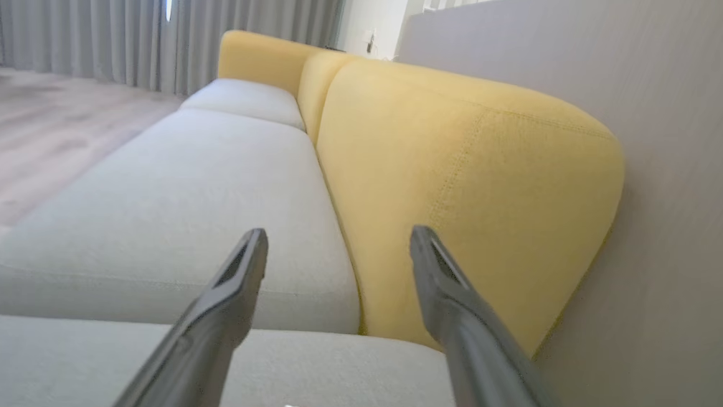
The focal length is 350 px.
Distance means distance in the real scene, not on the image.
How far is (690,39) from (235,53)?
8.223 ft

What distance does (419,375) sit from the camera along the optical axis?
15.99 inches

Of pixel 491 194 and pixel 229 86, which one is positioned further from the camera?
pixel 229 86

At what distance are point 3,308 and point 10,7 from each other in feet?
12.288

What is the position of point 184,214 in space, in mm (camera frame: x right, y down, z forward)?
(-302, 18, 582)

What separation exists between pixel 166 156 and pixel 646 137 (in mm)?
926

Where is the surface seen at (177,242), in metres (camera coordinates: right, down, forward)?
(-0.283, 0.060, 0.522)

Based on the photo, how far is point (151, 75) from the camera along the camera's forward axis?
309.3 cm

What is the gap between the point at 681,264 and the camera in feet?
1.578

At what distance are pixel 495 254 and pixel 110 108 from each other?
2.754 m

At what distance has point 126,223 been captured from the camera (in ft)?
1.719

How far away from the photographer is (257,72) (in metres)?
2.499

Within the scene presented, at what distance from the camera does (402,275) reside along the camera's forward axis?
1.743 ft

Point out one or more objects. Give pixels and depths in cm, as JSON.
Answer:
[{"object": "pale wood panel", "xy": [678, 139], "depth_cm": 50.6}]

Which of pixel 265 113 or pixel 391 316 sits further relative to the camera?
pixel 265 113

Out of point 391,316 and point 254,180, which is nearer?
point 391,316

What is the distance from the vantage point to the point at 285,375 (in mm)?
346

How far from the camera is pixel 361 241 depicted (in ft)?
2.197
